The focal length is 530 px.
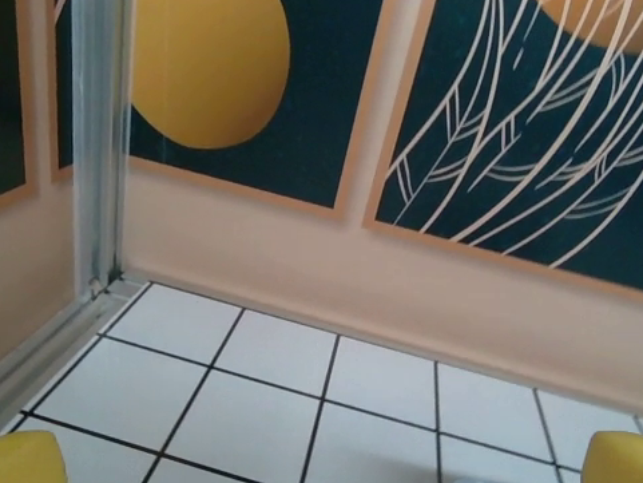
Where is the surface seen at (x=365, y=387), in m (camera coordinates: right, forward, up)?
(0.039, 0.467, -0.130)

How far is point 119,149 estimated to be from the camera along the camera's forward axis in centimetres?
52.7

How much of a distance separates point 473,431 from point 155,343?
0.286m

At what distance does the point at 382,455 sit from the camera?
0.399m

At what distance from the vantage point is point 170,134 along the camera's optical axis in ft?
1.715

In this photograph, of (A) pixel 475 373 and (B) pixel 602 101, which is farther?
(A) pixel 475 373

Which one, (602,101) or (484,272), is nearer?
(602,101)

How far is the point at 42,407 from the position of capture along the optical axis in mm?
372

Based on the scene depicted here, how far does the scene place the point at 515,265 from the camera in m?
0.514

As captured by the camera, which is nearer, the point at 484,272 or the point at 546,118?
the point at 546,118

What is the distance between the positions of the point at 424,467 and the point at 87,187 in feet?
1.320

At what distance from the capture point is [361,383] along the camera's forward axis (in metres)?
0.471

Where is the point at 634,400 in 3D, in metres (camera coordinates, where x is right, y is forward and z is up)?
(0.325, 0.542, -0.165)

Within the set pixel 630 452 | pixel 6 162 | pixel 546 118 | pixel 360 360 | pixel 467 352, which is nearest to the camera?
pixel 630 452

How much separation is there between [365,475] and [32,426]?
0.237m

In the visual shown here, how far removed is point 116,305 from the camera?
502 millimetres

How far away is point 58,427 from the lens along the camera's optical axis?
359 mm

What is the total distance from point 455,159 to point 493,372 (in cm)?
21.5

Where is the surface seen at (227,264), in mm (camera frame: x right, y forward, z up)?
(-101, 569, -25)

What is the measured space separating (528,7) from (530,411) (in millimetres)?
349

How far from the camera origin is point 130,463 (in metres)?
0.346

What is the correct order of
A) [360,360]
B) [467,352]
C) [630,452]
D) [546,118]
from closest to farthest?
[630,452] → [546,118] → [360,360] → [467,352]

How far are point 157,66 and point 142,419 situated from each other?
12.49 inches
